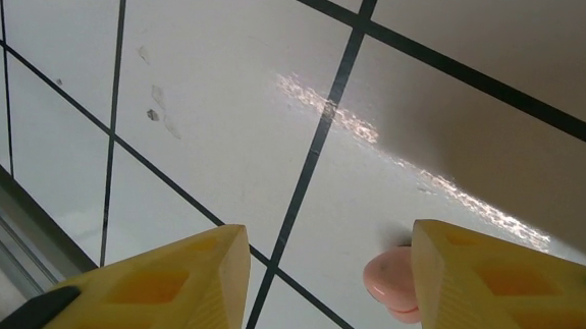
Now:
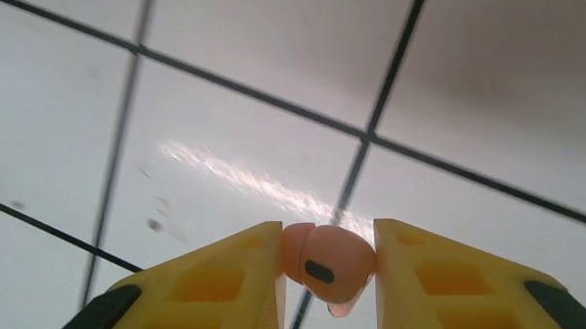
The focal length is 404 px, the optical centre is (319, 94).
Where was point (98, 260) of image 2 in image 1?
[114, 143]
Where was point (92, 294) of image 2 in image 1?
[111, 177]
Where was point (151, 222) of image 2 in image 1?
[150, 112]
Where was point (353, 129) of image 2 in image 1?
[346, 15]
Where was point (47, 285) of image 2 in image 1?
[82, 161]
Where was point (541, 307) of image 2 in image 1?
on the gripper
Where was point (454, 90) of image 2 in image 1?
out of view
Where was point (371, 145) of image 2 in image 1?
[366, 37]
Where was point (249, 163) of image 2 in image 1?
[232, 53]
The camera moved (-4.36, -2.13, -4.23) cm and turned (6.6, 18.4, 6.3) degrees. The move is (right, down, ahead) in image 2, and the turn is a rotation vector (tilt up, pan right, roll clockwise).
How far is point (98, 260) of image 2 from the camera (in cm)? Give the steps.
In image 1: (114, 143)
Lens distortion: small
Without the rotation = (114, 143) rotated by (-6.6, -18.4, -6.3) degrees = (-87, 249)
Parallax in x = -87 − 98 = -185 px
Pixels from centre = -87 − 319 = -406 px
Depth = (focal length × move right − pixels from centre × move ahead) / parallax = (404 × (-4.36) − (-406) × (-4.23)) / (-185) = (-1761.44 − 1717.38) / (-185) = -3478.82 / (-185) = 18.8 cm
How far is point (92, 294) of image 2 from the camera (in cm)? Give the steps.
In image 1: (111, 177)
Lens distortion: small
Without the rotation = (111, 177) rotated by (-6.6, -18.4, -6.3) degrees = (-90, 296)
Parallax in x = -90 − 92 = -182 px
Pixels from centre = -90 − 319 = -409 px
Depth = (focal length × move right − pixels from centre × move ahead) / parallax = (404 × (-4.36) − (-409) × (-4.23)) / (-182) = (-1761.44 − 1730.07) / (-182) = -3491.51 / (-182) = 19.2 cm
